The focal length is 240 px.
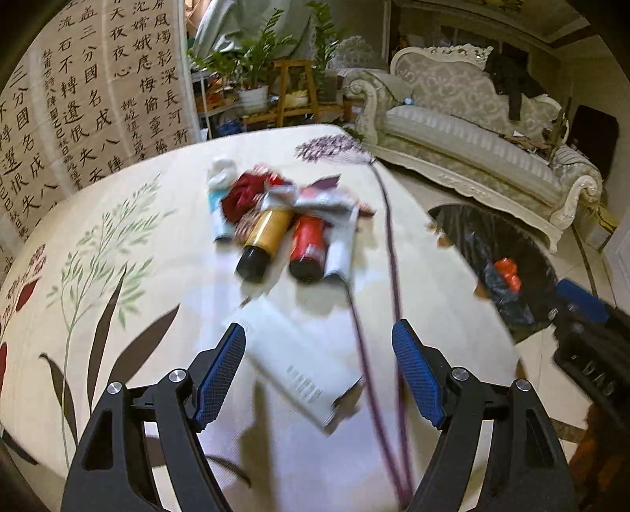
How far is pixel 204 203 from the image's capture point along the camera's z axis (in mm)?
239

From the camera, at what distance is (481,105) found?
1239mm

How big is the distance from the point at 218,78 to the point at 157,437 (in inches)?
70.71

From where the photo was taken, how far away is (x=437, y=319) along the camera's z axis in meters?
0.144

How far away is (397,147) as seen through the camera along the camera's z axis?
4.555ft

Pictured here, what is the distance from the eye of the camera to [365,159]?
30.1 cm

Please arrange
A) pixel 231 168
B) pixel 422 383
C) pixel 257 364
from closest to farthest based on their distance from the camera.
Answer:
pixel 422 383 → pixel 257 364 → pixel 231 168

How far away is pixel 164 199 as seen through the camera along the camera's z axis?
10.01 inches

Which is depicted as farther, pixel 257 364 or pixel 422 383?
pixel 257 364

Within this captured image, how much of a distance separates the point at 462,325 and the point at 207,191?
0.289 metres

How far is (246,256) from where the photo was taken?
0.534 ft

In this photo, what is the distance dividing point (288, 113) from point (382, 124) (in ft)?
2.139

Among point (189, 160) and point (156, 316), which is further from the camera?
point (189, 160)

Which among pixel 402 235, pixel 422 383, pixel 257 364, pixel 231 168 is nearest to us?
pixel 422 383

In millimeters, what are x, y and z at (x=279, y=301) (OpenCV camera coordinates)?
(-25, 25, 158)

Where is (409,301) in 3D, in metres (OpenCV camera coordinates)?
(0.062, 0.025, 0.155)

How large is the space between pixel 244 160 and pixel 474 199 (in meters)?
1.601

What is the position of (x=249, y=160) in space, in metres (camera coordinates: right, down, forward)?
(-0.096, -0.146, 0.309)

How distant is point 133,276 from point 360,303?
19.5cm

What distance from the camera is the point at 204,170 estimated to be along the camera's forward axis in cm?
29.8

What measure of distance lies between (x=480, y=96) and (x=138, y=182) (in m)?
2.151

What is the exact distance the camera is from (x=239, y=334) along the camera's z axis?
10.6cm

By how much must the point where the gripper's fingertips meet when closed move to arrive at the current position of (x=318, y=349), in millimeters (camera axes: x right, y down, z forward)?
(1, 14, 4)

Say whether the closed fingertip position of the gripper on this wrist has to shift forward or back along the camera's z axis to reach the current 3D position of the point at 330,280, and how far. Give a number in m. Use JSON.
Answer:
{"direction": "forward", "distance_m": 0.039}

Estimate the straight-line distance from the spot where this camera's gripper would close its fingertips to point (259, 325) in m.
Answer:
0.040

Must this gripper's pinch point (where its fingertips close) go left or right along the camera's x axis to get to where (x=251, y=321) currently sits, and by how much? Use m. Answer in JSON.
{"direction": "left", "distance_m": 0.042}

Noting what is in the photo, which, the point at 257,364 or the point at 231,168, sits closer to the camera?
the point at 257,364
